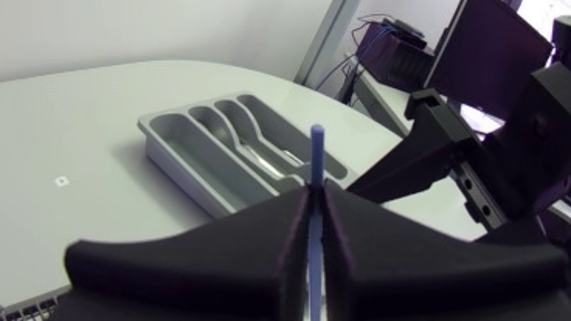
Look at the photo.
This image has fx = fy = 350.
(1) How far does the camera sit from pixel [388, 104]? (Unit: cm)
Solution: Roughly 121.7 cm from the viewpoint.
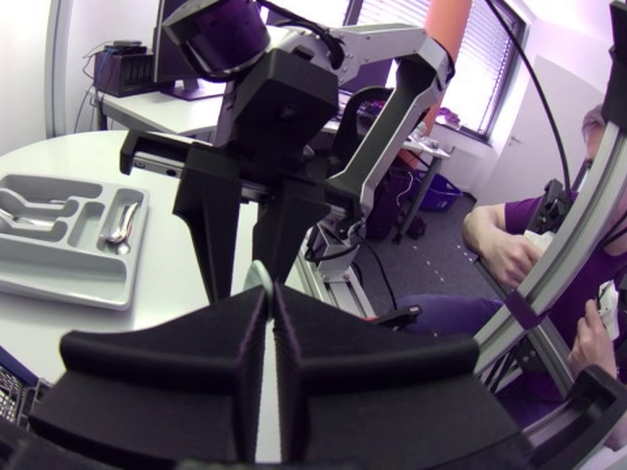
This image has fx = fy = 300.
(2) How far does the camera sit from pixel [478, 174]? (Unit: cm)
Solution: Roughly 330.4 cm from the viewpoint.
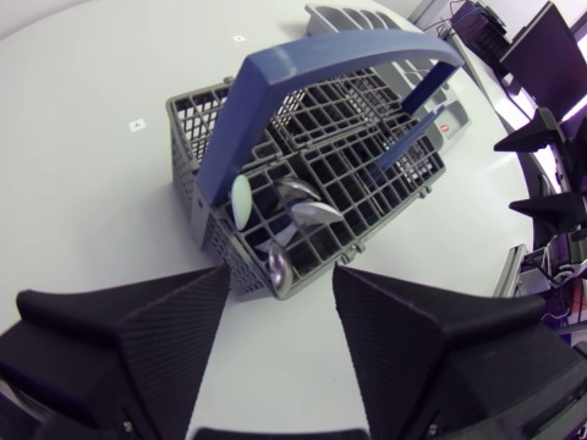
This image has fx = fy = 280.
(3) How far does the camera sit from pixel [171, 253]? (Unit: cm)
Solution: Roughly 24.3 cm from the viewpoint.
